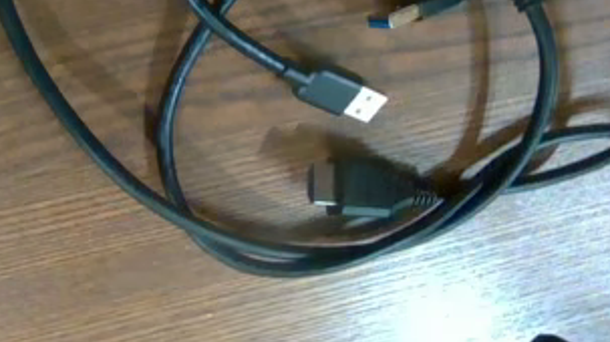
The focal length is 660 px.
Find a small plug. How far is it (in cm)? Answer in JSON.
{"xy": [359, 186], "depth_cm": 22.2}
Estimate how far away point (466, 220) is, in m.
0.249
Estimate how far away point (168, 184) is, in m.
0.221
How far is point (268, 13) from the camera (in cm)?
22.1
